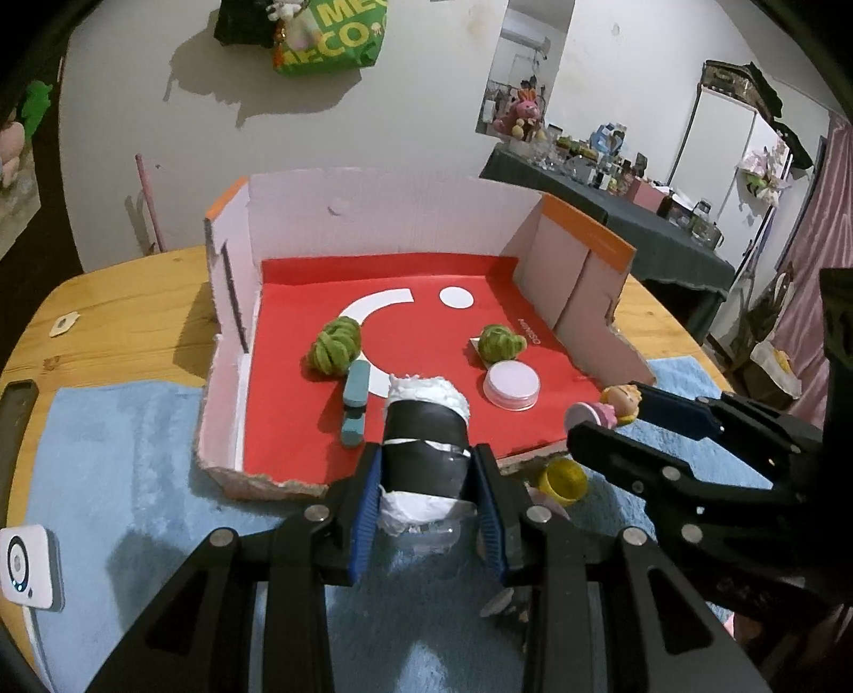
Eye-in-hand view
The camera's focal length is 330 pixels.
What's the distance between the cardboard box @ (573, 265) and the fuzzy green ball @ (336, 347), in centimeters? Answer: approximately 21.6 centimeters
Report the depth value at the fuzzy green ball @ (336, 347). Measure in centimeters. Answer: approximately 19.7 centimeters
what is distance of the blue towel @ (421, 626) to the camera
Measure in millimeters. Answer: approximately 121 millimeters
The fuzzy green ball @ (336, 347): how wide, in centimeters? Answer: approximately 2.9 centimeters
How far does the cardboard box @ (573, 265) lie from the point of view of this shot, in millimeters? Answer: approximately 264 millimeters
